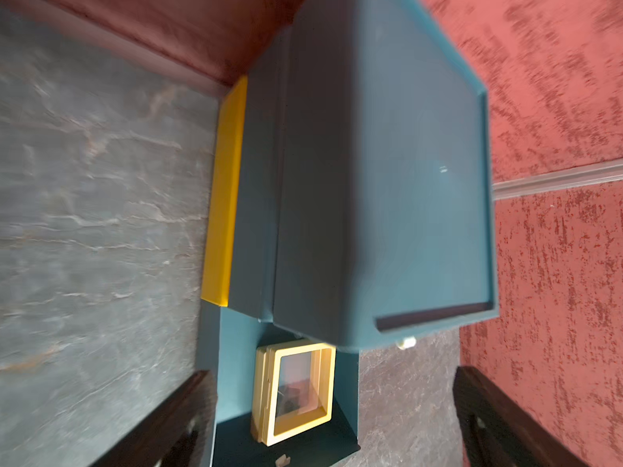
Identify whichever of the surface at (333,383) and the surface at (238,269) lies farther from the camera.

the surface at (333,383)

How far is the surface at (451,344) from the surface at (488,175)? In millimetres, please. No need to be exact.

530 millimeters

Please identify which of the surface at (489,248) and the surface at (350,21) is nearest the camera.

the surface at (350,21)

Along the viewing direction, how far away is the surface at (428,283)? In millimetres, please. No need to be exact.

158 millimeters

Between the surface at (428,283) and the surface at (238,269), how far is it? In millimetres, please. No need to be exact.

146 millimeters

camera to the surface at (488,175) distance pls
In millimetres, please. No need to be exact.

231 millimeters

